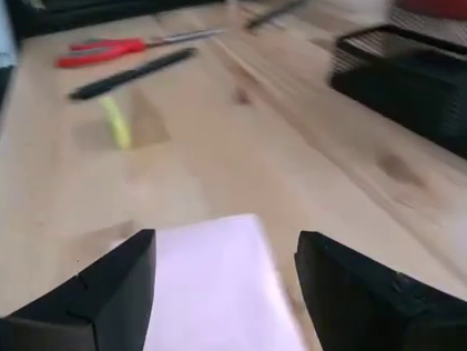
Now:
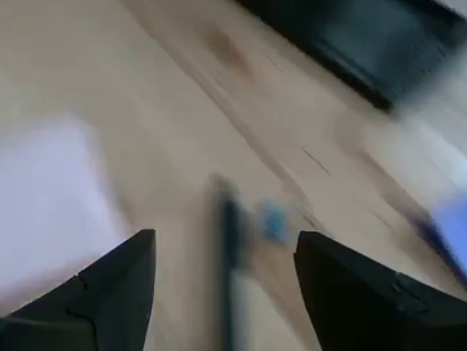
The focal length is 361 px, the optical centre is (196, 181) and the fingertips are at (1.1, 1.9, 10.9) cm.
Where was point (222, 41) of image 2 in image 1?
[392, 160]
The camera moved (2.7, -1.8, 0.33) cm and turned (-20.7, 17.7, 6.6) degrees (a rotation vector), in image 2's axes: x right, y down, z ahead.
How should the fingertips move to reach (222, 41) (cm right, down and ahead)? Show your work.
In image 1: (392, 160)
Lens distortion: small
Corrected for the turn = (392, 160) rotated by (20.7, -17.7, -6.6) degrees = (265, 13)
Disparity in x = 265 - 222 = 43 px
Pixels from centre = 265 - 196 = 69 px
Depth = (focal length × move right - pixels from centre × move ahead) / disparity = (361 × 2.7 - 69 × 0.33) / 43 = (974.7 - 22.77) / 43 = 951.93 / 43 = 22.1 cm
Right of the camera = (x - centre x) × depth / focal length = (222 - 196) × 22.1 / 361 = 1.6 cm
Down from the camera = (y - centre y) × depth / focal length = (41 - 181) × 22.1 / 361 = -8.6 cm
Offset = (right, down, depth) - fingertips = (1.6, -8.6, 22.1) - (1.1, 1.9, 10.9) = (0.5, -10.5, 11.2) cm
Between the fingers? no
